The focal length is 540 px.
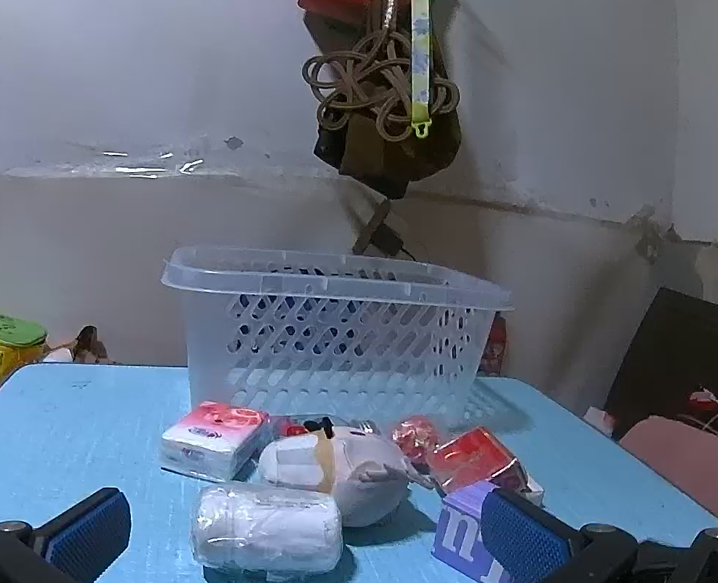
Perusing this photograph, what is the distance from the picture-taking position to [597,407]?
4.673 ft

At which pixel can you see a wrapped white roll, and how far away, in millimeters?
[267,531], 228 millimeters

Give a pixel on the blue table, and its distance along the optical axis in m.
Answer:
(51,458), 0.317 m

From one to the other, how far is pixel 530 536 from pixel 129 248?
1.16 metres

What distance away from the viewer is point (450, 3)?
117.9 cm

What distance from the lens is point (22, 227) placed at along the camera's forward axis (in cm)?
105.6

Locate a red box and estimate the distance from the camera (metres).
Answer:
(476, 458), 0.338 metres

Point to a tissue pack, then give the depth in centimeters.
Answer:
(216,440), 32.9 centimeters

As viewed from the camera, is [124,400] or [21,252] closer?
[124,400]

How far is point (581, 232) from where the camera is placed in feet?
4.38

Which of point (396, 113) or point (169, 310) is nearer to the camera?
point (396, 113)

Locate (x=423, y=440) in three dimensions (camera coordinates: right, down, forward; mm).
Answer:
(47, 104, 372)

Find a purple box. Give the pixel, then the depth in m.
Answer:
(465, 541), 0.261 m

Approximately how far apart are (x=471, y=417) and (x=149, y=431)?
11.61 inches

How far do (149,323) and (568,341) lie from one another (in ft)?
3.46

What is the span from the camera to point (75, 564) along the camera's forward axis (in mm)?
90

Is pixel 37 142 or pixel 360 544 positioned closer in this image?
pixel 360 544

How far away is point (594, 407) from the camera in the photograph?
4.670 ft

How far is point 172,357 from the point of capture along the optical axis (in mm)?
1177

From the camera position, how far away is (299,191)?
1185 millimetres

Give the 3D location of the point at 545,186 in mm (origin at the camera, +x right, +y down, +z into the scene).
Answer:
(471, -273, 1297)

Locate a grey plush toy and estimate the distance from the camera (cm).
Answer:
[349,469], 27.0 cm

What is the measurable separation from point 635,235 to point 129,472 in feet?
4.67
